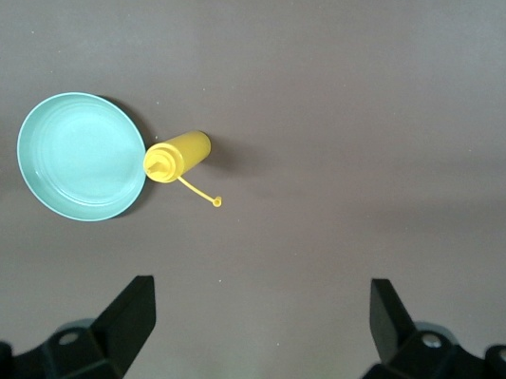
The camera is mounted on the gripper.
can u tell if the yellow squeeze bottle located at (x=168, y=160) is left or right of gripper Left
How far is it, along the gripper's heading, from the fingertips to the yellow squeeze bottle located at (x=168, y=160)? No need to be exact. 10 in
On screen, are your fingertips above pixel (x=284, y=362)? Yes
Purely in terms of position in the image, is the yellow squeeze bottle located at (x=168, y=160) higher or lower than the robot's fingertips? Higher
